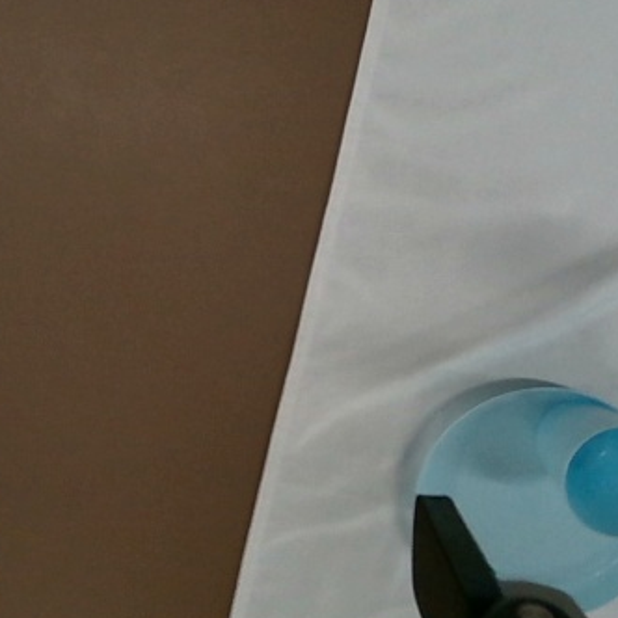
Prompt: how far left-right is the white cloth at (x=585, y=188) relative to the hand
A rough figure will do.
Response: Taken left-right from the claw, the white cloth is located 25 cm to the right.

Prompt: How much more must the gripper move forward for its fingers to be level with the white cloth? A rough figure will do.
Response: The fingertips would draw level with the white cloth after a forward move of 35 cm.

